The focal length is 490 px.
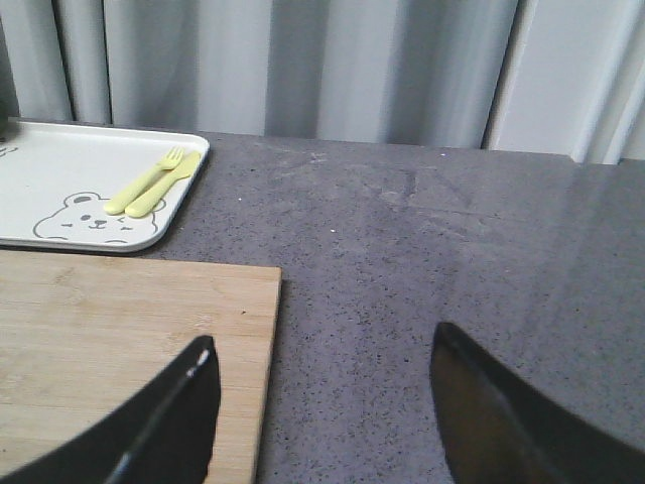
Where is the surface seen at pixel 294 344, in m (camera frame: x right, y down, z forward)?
(-0.019, 0.087, 0.378)

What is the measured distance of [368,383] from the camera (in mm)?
352

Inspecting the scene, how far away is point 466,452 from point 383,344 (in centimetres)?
29.8

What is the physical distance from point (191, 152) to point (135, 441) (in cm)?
59.2

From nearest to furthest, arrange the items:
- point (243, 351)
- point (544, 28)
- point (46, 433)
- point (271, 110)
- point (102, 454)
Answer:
point (102, 454) < point (46, 433) < point (243, 351) < point (544, 28) < point (271, 110)

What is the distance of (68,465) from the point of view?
66 mm

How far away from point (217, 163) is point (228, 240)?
175 mm

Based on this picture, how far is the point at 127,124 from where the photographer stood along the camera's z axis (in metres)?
0.74

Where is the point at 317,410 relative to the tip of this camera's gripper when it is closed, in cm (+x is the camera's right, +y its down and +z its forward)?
(-0.4, 8.7, 21.3)

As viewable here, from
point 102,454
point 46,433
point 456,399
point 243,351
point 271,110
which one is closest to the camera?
point 102,454

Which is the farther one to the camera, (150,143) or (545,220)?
(150,143)

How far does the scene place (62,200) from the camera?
1.727 ft

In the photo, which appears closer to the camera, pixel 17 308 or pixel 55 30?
pixel 17 308

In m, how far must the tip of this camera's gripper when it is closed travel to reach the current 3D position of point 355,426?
0.23

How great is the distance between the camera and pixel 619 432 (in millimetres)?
333

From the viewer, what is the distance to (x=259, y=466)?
29.5 cm

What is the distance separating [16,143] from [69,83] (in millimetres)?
132

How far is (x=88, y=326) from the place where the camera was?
0.36m

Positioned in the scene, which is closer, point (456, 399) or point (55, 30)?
point (456, 399)

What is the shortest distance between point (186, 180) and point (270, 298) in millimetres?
239

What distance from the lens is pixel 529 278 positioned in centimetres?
47.2

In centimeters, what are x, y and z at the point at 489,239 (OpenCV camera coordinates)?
(17.9, 1.0, 52.6)

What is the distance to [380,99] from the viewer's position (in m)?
0.72

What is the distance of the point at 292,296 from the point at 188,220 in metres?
0.16

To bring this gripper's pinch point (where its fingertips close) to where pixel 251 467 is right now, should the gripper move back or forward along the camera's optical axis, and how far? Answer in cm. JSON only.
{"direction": "forward", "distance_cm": 16.1}

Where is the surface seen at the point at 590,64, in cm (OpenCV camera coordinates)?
(35.7, -21.9, 66.1)

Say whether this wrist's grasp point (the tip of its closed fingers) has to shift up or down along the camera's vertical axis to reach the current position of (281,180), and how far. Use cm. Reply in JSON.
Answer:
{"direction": "up", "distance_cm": 9.2}
